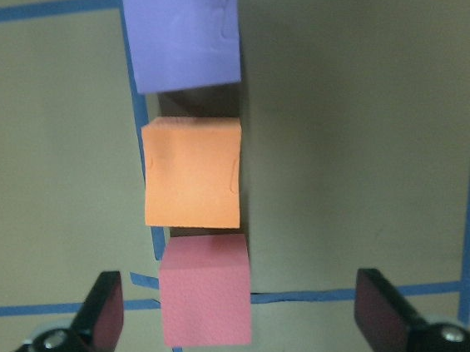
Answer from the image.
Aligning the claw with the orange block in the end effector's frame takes 24 mm to the left and 41 mm up.
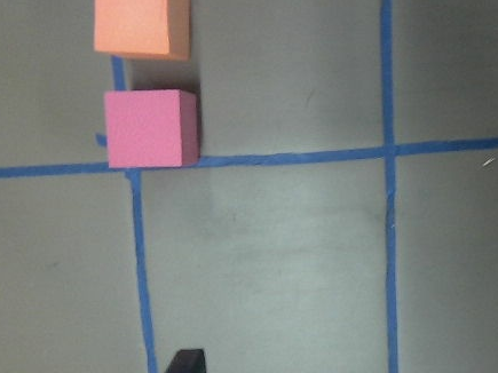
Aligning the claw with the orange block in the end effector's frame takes 159 mm to the left and 152 mm up.
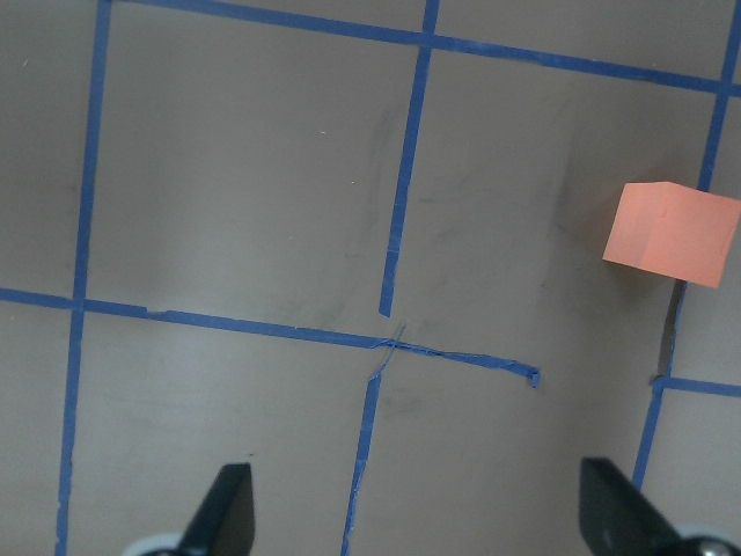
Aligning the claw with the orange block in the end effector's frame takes 195 mm to the right and 69 mm up.
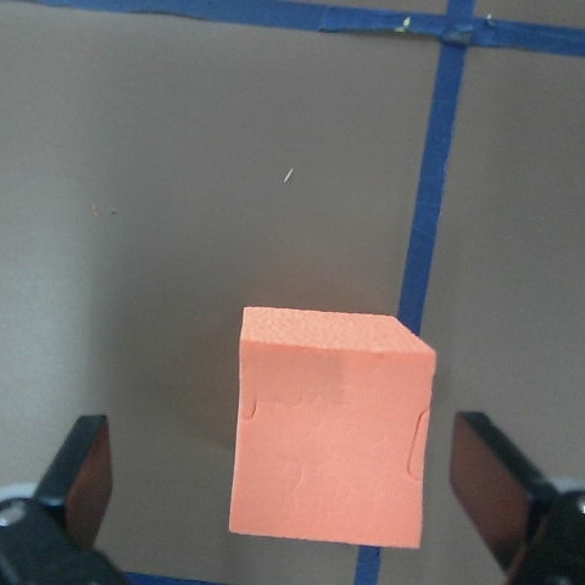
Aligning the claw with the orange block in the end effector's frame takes 17 mm to the right and 5 mm up.
